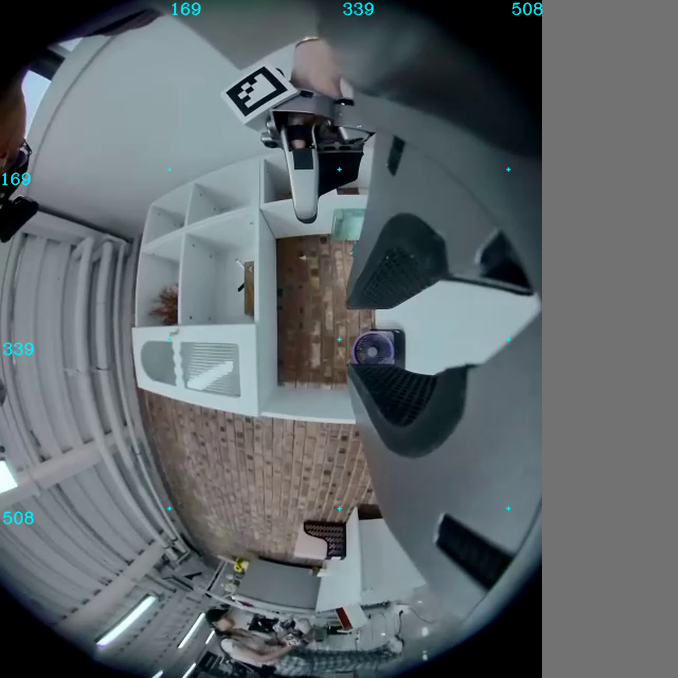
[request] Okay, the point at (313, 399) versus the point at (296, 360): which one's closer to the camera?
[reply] The point at (313, 399).
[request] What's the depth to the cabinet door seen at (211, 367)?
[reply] Approx. 53.1 centimeters.
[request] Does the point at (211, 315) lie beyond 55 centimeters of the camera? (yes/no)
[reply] Yes.
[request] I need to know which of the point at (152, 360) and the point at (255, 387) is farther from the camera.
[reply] The point at (152, 360).
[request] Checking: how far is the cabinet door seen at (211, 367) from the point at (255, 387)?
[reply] Approx. 17.5 centimeters.
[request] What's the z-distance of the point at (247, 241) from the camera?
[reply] Approx. 66.3 centimeters.
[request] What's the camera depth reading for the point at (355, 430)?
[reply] Approx. 69.5 centimeters.
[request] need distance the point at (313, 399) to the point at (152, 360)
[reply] Approx. 70.2 centimeters.
